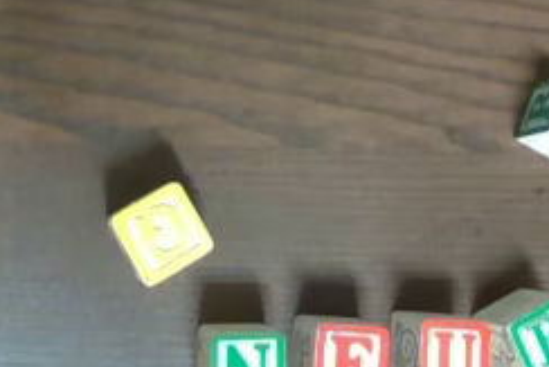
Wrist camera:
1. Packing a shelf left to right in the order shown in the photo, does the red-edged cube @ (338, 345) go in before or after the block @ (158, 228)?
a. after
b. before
a
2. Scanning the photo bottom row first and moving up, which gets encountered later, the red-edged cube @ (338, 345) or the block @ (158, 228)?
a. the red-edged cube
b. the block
b
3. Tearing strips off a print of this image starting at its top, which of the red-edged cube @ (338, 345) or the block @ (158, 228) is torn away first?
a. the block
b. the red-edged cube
a
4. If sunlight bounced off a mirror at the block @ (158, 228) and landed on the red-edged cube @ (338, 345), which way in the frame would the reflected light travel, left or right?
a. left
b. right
b
